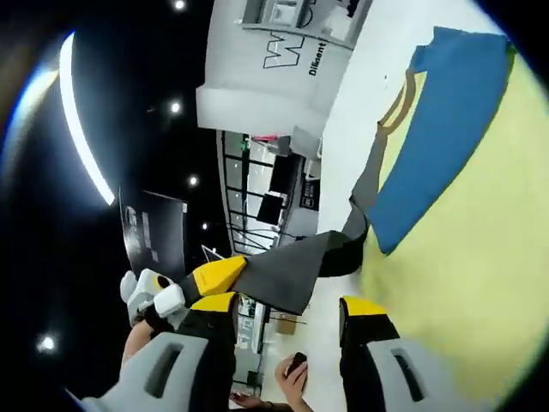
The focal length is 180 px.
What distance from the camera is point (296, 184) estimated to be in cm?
228.0

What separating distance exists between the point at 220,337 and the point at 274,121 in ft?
8.764

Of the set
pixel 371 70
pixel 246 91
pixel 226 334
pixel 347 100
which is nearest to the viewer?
pixel 226 334

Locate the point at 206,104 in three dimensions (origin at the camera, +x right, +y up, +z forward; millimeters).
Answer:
(-1250, 1741, 2262)

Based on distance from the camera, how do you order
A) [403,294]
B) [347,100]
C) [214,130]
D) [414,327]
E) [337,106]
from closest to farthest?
1. [414,327]
2. [403,294]
3. [347,100]
4. [337,106]
5. [214,130]

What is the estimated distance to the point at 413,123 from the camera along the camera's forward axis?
16.9cm

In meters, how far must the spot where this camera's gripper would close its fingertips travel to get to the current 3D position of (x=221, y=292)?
0.063

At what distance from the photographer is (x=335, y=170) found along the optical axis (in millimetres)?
537

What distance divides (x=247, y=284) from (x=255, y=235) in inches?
222.36

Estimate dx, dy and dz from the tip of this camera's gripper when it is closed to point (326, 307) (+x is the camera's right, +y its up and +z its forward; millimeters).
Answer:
(72, -134, 200)

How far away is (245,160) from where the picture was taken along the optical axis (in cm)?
381.0

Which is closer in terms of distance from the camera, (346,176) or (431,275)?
(431,275)

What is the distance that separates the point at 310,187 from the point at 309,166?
281 mm

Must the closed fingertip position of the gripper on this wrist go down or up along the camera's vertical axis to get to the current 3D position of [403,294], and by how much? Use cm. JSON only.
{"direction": "down", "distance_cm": 2.5}

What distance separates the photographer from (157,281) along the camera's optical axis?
17.3cm

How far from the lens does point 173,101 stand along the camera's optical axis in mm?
1968

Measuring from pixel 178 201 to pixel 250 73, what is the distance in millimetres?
2457

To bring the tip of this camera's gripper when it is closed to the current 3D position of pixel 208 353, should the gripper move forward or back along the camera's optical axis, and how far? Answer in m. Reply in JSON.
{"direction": "back", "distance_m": 0.077}

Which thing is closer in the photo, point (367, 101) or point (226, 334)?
point (226, 334)

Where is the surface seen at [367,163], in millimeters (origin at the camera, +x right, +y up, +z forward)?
(152, 95, 303)

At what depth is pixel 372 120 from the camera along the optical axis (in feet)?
1.024

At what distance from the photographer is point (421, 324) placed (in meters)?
0.101

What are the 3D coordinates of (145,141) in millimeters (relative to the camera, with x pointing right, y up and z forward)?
(-2132, 1120, 1964)

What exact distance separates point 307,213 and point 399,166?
1.950 m

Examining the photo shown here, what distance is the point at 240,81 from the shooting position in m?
2.036

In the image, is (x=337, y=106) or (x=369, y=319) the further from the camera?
(x=337, y=106)

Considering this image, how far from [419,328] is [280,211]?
2.951m
